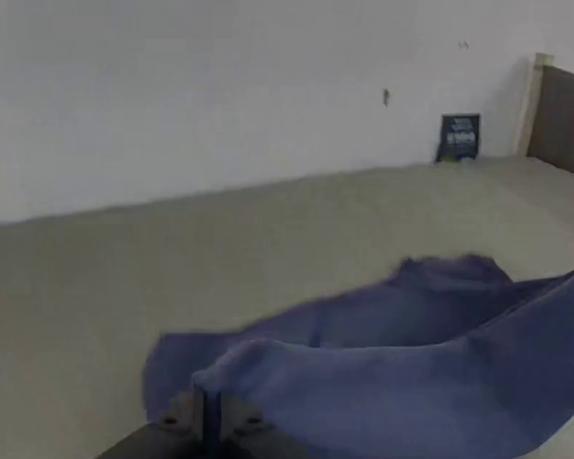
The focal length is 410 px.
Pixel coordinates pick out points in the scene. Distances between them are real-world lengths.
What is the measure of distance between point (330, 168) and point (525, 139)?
0.750 meters

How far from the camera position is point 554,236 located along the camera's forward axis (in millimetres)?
807

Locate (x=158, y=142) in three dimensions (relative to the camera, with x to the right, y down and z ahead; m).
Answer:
(-0.285, -0.196, 0.878)

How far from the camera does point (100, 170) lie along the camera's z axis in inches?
33.61

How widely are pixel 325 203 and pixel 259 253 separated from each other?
243mm

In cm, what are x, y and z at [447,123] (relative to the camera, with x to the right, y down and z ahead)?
(49.9, -31.7, 118.3)

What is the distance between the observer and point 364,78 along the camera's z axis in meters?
1.000

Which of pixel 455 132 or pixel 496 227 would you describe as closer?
pixel 496 227

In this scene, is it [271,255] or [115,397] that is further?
[271,255]

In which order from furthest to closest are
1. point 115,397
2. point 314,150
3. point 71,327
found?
point 314,150
point 71,327
point 115,397

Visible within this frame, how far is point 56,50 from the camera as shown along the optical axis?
2.272 feet

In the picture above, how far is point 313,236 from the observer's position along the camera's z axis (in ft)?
2.545

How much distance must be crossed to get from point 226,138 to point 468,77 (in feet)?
2.515

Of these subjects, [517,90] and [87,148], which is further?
[517,90]

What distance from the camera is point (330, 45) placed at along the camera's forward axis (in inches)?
36.28

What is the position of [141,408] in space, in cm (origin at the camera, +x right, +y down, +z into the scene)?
(-16.1, 20.8, 42.1)

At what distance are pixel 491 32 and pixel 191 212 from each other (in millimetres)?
1038

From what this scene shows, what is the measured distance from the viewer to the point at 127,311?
1.840ft

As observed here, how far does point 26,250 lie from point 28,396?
14.31 inches

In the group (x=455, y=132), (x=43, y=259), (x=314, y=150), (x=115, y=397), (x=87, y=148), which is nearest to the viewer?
(x=115, y=397)

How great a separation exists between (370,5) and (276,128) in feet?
1.288

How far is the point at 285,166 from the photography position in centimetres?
103.5

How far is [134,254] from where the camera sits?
2.264ft
